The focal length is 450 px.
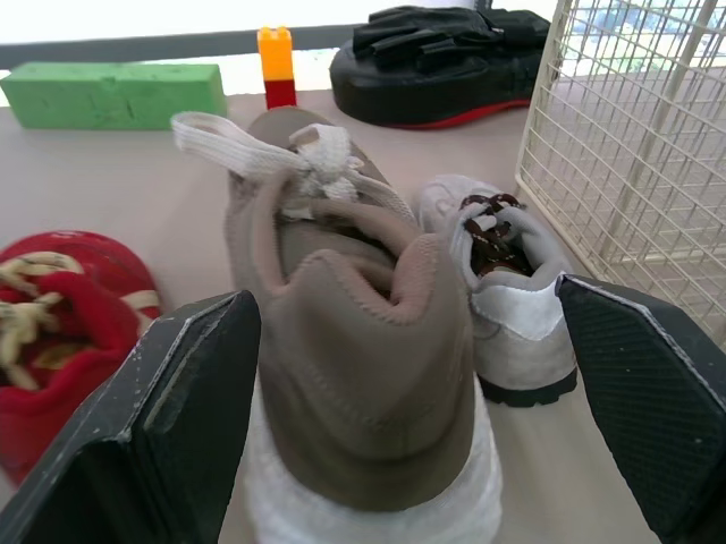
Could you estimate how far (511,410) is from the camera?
188 millimetres

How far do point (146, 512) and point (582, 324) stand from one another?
0.081m

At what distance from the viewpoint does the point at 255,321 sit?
90 mm

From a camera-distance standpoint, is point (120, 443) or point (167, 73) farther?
point (167, 73)

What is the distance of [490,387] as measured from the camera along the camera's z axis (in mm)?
196

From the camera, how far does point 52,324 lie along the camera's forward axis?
0.546 feet

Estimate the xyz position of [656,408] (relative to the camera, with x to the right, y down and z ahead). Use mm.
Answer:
(43, 20, 67)

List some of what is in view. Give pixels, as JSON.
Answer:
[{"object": "small red shoe", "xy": [57, 329]}]

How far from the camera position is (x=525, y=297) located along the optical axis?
193 millimetres

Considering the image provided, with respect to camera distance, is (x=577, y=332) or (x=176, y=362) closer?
(x=176, y=362)

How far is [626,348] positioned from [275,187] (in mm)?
105

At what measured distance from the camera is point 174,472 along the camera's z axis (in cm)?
5.8

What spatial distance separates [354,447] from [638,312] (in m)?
0.063

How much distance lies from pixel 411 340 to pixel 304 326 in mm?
23

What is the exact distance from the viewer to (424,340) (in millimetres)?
92

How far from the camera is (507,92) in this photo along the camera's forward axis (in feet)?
1.406

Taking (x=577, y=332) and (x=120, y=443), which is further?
(x=577, y=332)

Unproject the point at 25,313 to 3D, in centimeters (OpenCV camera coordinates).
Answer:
(-12.2, 1.5, 16.0)
